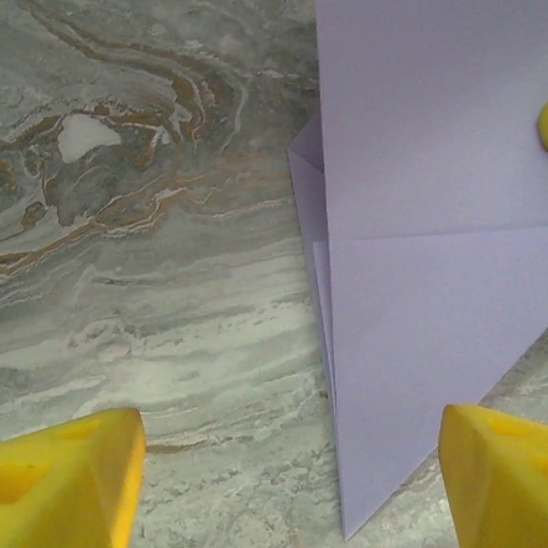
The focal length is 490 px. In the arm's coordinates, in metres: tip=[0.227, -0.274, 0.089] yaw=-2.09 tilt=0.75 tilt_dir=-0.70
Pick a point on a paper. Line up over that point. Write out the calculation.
Paper: at (452, 235)
Spot straight below the gripper: (252, 418)
Gap right in the image: about 0.060 m
Gap up in the image: about 0.058 m
Image right, in the arm's axes = (cos(yaw), sin(yaw)) = (cos(-2.09), sin(-2.09)) = (-0.496, -0.868)
Image up, in the arm's axes = (-sin(yaw), cos(yaw)) = (0.868, -0.496)
Move = gap right * image right + gap up * image up = 0.060 * (-0.496, -0.868) + 0.058 * (0.868, -0.496) = (0.021, -0.081) m
New position = tip + move = (0.227, -0.274) + (0.021, -0.081) = (0.248, -0.355) m
Distance to move = sqrt(0.021^2 + (-0.081)^2) = 0.084 m
Lined up before the move (within 0.02 m)? 0.084 >= 0.02, so no
